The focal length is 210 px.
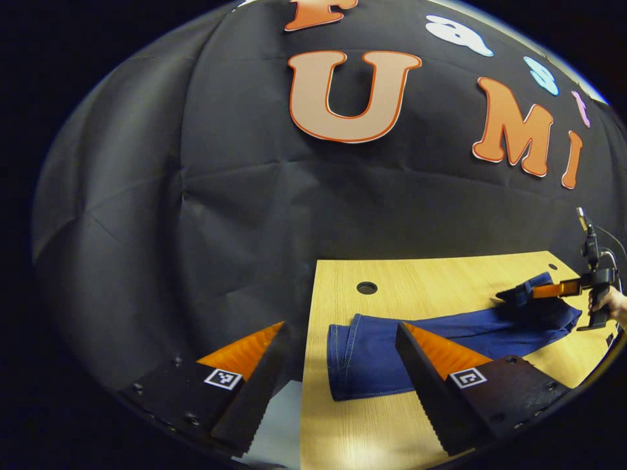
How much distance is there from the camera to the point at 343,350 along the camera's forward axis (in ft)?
1.05

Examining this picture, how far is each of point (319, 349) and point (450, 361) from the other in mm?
318

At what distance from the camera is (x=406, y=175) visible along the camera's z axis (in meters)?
0.48

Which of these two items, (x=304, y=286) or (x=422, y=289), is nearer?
(x=422, y=289)

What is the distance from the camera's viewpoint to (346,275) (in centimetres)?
59.3

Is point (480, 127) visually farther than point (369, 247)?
No

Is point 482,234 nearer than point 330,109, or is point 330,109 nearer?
point 330,109

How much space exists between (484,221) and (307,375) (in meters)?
0.71

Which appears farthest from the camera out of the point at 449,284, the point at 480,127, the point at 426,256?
the point at 426,256

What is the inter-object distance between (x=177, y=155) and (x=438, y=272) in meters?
0.87

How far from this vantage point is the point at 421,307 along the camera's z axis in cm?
43.6

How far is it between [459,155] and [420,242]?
0.34 meters

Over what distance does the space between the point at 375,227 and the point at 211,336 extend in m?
0.61

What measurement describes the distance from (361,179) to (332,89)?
0.925ft

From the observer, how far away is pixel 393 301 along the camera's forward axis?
1.538ft

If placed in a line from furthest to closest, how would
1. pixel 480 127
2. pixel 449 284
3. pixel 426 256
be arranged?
pixel 426 256
pixel 449 284
pixel 480 127

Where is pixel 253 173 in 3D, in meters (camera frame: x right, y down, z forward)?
(-0.164, -0.186, 0.524)

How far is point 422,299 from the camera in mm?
463

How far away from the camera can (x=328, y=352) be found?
0.33 meters

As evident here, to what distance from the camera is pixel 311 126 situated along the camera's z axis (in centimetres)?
46.9

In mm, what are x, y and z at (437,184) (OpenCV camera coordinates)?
(334, -160, 480)

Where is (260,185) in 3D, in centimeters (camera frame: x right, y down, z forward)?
(-14.5, -15.3, 54.2)

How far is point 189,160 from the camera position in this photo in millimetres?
460
